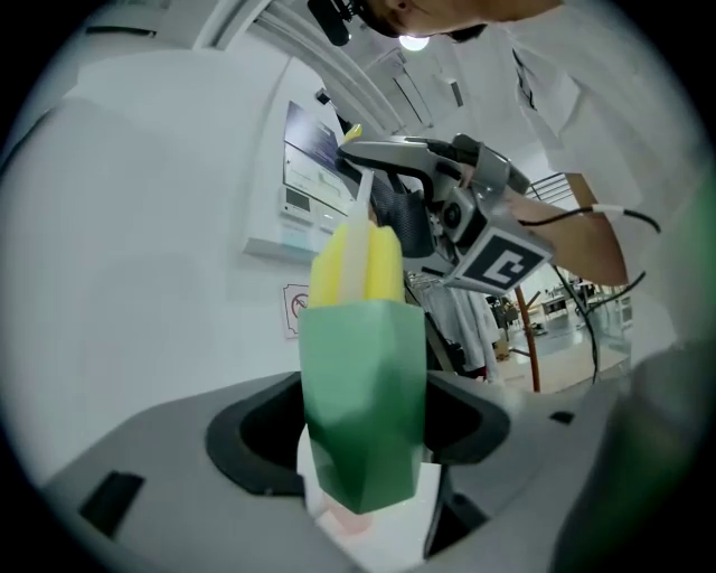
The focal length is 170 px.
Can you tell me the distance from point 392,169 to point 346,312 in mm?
129

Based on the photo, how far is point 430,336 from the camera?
522 millimetres

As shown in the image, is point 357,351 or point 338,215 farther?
point 338,215

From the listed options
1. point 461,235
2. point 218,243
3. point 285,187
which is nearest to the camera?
point 461,235

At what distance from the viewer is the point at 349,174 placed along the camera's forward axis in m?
0.14

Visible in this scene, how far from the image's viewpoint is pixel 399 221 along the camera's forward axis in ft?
0.46

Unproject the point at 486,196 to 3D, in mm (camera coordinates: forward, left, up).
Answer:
(93, -88, 63)

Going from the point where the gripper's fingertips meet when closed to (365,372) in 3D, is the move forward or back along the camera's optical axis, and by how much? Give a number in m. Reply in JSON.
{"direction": "back", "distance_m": 0.038}

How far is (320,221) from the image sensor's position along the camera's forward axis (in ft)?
1.37

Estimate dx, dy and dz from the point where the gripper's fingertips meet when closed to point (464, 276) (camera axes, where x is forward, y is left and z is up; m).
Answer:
(0.008, -0.073, 0.061)

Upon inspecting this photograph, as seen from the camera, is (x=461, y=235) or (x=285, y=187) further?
(x=285, y=187)

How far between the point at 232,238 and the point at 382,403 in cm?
36.1

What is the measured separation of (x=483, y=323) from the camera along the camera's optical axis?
0.98 metres

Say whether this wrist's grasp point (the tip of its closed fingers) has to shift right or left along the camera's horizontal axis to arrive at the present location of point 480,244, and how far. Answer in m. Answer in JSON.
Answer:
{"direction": "right", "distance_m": 0.068}

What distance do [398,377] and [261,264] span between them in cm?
33.6

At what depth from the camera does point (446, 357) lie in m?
0.47

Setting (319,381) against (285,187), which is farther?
(285,187)

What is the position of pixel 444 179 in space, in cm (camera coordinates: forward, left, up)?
(12.1, -7.2, 9.2)

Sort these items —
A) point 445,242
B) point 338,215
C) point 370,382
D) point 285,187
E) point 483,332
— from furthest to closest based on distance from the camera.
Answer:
point 483,332 → point 338,215 → point 285,187 → point 445,242 → point 370,382

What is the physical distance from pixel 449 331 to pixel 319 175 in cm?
122.9

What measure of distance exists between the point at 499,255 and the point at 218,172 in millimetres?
503

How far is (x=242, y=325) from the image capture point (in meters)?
0.25

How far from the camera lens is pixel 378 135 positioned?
12.4cm

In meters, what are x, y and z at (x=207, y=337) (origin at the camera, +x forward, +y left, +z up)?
(0.198, 0.230, -0.077)

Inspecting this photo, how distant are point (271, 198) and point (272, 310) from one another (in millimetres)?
241

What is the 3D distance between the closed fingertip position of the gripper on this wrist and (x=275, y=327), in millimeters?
252

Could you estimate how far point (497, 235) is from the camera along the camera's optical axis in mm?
82
